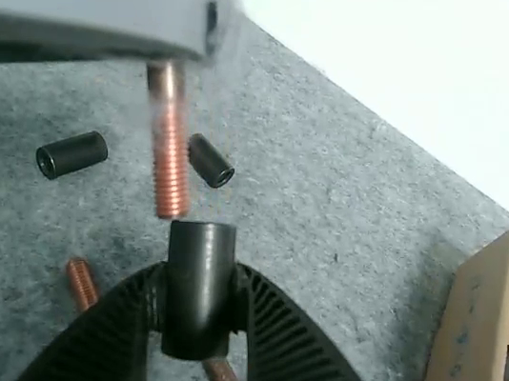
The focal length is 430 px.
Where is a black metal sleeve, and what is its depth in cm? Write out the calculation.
Pixel: (64, 156)
Opposite edges: (38, 166), (104, 142)
Apparent span = √((104 - 38)² + (166 - 142)²) = 70 px
Physical span ≈ 3.7 cm
Depth = focal length · physical span / apparent span = 430 · 3.7 / 70 = 22.7 cm
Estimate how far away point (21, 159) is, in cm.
23.0
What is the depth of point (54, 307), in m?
0.185
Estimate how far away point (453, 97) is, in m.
0.394
